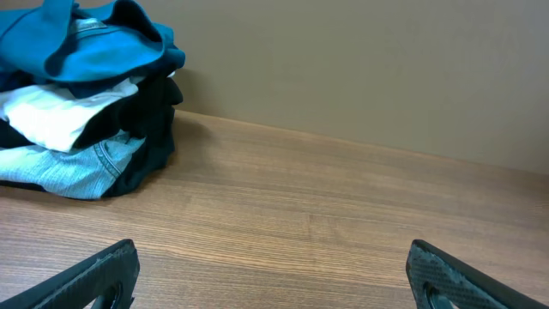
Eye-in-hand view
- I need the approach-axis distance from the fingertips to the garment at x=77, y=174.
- roughly 20.1 cm
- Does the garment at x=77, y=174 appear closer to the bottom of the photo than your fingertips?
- no
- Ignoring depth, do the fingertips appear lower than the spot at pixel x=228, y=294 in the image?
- no
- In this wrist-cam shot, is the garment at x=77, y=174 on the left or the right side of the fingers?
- left
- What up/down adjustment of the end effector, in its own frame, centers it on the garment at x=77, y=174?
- down 8.6 cm
